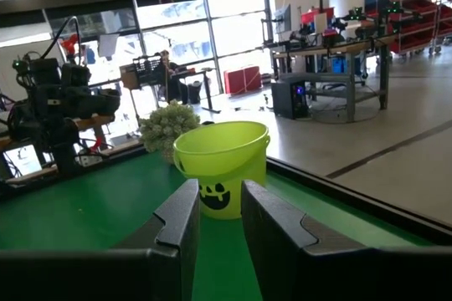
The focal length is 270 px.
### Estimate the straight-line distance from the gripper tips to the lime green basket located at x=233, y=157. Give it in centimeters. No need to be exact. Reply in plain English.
Measured at the fingertips, my distance to the lime green basket located at x=233, y=157 is 22cm.

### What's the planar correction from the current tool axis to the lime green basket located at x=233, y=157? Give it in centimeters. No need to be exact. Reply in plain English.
The sideways and vertical offset from the gripper's axis to the lime green basket located at x=233, y=157 is 3cm right and 7cm down.

